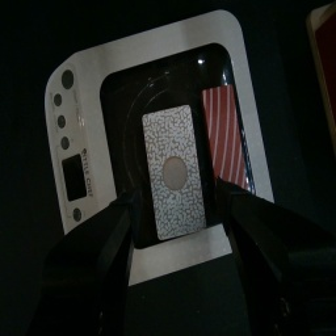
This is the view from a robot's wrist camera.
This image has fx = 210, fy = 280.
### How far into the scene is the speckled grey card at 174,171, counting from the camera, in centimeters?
about 16.6 centimetres

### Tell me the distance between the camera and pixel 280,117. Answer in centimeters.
about 20.6 centimetres

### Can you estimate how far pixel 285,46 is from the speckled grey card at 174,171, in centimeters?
about 15.6 centimetres

